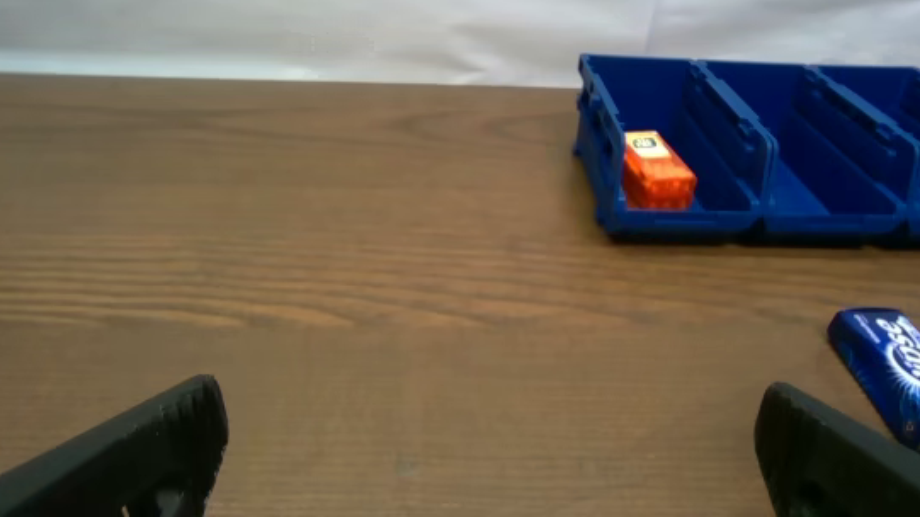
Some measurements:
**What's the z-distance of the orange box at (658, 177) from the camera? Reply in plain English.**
The orange box at (658, 177) sits 37.3cm from the camera.

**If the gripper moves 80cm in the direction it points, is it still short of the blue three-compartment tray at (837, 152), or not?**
No

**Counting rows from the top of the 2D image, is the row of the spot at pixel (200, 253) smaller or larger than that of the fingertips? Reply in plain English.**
The row number is smaller for the spot at pixel (200, 253).

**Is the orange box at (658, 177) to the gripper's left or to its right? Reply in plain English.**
The orange box at (658, 177) lies to the gripper's right.

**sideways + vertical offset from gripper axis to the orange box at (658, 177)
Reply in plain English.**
To line the gripper up with the orange box at (658, 177) in its own frame, it should move 10.3cm right and 7.2cm down.

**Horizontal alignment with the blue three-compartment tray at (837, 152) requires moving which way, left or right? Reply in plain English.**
To reach the blue three-compartment tray at (837, 152), the hand has to go right.

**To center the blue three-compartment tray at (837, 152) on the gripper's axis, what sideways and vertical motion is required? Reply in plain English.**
To center the blue three-compartment tray at (837, 152) on the tool axis, the gripper moves 25.2cm right and 7.2cm down.

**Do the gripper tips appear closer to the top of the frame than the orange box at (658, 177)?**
No.

